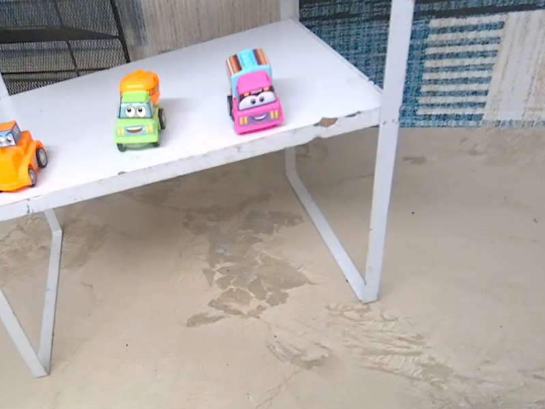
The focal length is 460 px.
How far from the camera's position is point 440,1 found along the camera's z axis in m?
0.593

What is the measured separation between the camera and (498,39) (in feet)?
1.974

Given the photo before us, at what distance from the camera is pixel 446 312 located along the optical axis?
1.332 feet

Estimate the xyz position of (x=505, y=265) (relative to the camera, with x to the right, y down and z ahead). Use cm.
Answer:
(18.2, 5.1, 44.6)

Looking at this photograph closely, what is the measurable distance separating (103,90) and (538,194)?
41.0cm

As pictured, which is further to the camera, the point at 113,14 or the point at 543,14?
the point at 113,14

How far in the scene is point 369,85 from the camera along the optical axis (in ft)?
1.109

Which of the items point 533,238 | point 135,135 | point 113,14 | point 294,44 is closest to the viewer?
point 135,135

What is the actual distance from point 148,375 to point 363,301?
0.188 metres

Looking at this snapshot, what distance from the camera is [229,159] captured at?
29.9 centimetres

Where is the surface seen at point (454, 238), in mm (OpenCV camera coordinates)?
(153, 32, 472)

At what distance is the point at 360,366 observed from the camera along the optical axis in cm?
36.6

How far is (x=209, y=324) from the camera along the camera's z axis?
0.400m

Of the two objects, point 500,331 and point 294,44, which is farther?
point 294,44

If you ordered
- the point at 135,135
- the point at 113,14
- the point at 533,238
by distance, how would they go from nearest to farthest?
the point at 135,135 < the point at 533,238 < the point at 113,14

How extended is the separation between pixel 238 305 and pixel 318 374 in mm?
91

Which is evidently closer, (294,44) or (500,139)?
(294,44)

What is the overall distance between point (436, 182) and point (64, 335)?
0.400 metres

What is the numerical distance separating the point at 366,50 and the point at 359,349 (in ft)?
1.233

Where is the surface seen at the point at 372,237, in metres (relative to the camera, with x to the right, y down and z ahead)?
(0.068, 0.025, 0.371)

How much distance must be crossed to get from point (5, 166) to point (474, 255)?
1.271 feet

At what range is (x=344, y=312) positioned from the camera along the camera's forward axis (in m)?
0.407

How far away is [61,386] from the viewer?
348mm
